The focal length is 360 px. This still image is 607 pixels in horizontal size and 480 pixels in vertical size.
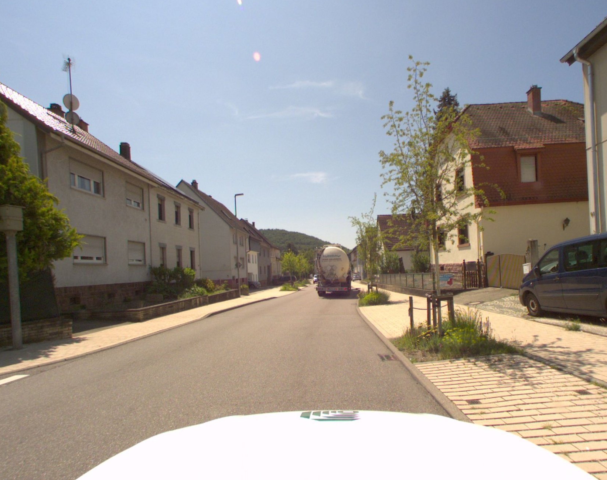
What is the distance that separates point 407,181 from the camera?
7.05m

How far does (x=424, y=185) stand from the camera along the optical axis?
6.72 meters

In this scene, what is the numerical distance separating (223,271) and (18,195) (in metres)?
30.5

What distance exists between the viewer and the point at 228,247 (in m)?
39.4

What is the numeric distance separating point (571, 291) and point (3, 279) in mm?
13199

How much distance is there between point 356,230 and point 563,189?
10455 mm

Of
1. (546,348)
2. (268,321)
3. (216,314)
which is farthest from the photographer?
(216,314)

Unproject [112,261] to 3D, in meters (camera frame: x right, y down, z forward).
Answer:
(-9.18, 1.10, 17.95)

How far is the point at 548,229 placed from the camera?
17365mm

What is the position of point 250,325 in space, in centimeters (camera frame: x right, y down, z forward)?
(-179, 291, 1218)

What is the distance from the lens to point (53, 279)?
9947 millimetres

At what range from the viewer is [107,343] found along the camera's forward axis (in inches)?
361

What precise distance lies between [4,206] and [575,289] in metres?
13.6

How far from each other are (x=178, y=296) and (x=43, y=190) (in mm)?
11643

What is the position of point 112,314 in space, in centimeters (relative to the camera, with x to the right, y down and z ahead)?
(-713, 282, 1370)

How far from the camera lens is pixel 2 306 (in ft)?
29.2

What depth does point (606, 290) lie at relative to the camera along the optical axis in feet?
21.4

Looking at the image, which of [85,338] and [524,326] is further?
[85,338]

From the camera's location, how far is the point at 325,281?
26230 mm

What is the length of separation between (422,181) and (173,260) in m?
21.4

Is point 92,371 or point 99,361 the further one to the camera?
point 99,361

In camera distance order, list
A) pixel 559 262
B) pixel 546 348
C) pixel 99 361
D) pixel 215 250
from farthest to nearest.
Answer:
pixel 215 250 → pixel 559 262 → pixel 99 361 → pixel 546 348

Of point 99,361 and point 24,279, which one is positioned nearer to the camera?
point 99,361
